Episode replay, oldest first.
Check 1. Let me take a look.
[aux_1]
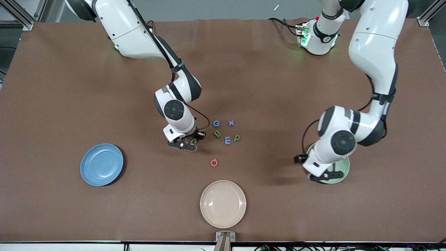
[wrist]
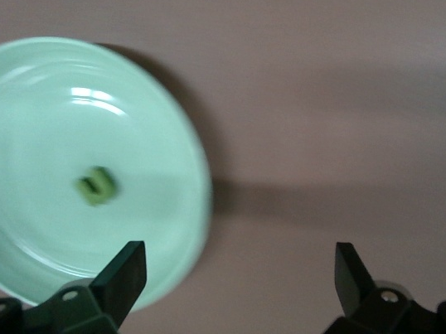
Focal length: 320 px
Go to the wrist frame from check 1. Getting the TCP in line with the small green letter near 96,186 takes 10.8 cm left and 2.2 cm up.
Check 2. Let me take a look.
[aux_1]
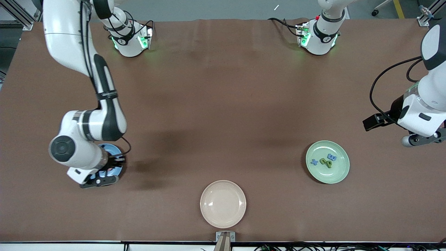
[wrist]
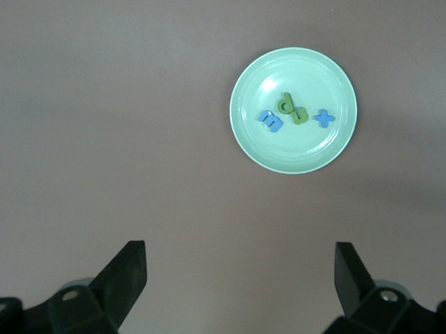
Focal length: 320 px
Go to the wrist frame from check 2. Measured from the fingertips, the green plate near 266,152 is 37.5 cm away.
